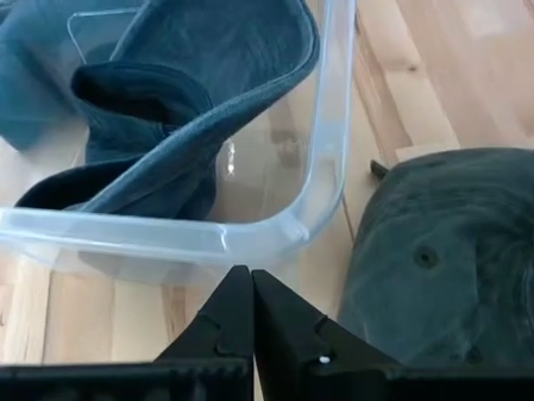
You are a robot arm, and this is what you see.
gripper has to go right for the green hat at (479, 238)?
Yes

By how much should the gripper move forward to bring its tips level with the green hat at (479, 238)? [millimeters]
61 mm

